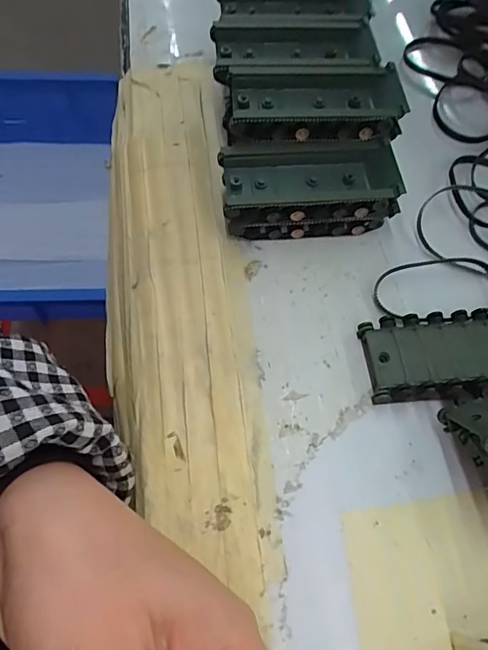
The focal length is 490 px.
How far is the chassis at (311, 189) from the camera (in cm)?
28.7
